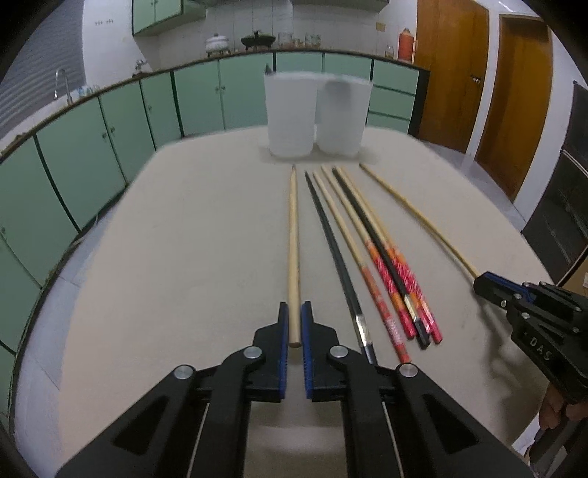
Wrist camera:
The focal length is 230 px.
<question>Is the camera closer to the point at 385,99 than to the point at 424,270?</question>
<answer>Nope.</answer>
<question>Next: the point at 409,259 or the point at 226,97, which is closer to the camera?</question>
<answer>point at 409,259</answer>
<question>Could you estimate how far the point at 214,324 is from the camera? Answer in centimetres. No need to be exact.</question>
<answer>14</answer>
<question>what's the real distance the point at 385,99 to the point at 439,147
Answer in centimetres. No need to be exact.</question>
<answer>102</answer>
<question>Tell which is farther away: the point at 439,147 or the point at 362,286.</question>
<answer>point at 439,147</answer>
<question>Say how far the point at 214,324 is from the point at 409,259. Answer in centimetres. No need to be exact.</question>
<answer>17</answer>
